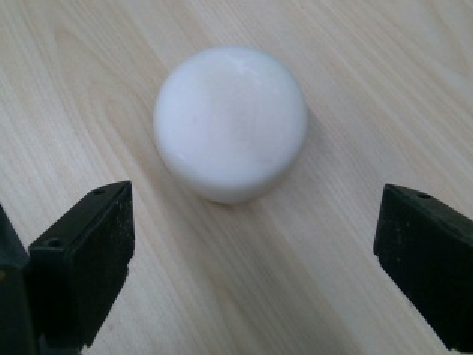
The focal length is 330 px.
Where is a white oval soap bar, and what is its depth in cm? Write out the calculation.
Location: (231, 108)
Edges: (175, 175), (283, 67)
Apparent size = sqrt((283 - 175)**2 + (175 - 67)**2) = 153 px
Actual size ~ 6.3 cm
Distance from the camera = focal length * actual size / apparent size = 330 * 6.3 / 153 = 13.6 cm
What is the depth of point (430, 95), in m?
0.17
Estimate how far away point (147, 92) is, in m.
0.17
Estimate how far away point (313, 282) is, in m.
0.15
